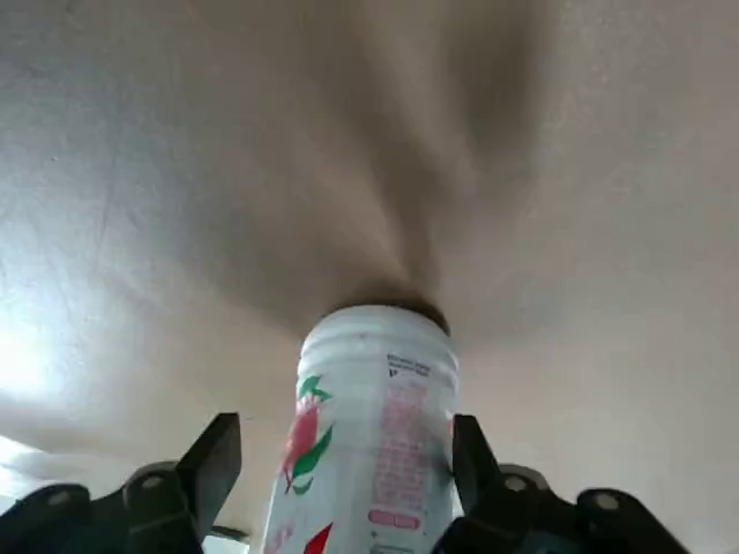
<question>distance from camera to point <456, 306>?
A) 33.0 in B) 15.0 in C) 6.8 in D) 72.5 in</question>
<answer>C)</answer>
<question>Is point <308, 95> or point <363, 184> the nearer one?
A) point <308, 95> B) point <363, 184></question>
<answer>A)</answer>
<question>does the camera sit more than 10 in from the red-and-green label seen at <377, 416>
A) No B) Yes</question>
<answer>A)</answer>
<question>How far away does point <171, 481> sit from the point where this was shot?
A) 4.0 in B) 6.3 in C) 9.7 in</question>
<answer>A)</answer>
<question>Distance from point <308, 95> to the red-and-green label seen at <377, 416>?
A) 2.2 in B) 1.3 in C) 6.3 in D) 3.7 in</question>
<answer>D)</answer>
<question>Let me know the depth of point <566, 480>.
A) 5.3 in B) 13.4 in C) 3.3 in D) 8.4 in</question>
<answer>B)</answer>
